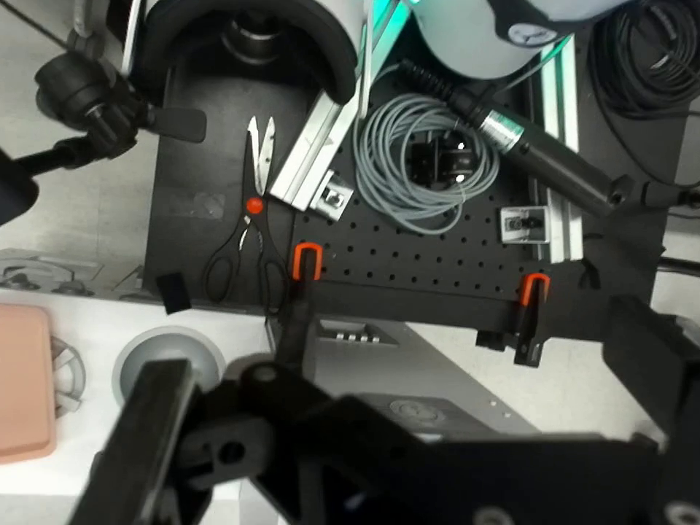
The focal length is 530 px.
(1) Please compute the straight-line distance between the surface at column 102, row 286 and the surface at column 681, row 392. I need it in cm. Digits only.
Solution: 90
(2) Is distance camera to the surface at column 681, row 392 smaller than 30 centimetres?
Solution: Yes.
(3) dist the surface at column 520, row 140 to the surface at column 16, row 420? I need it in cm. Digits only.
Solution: 76
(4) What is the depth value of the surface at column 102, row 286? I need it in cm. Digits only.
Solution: 88
